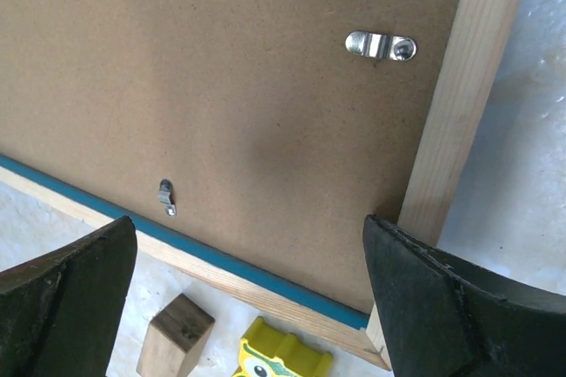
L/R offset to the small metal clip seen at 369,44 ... 42 mm right.
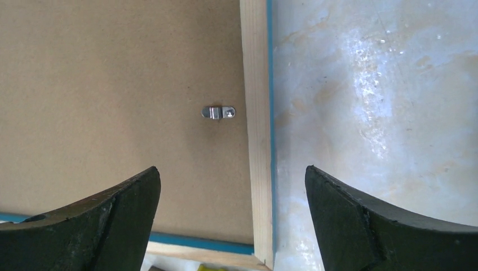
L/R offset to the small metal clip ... 14 mm left.
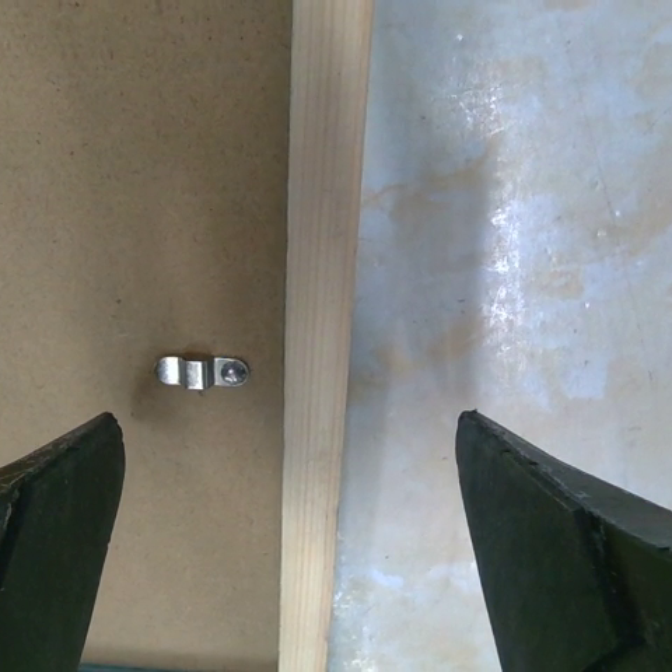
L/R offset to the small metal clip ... 25 mm left.
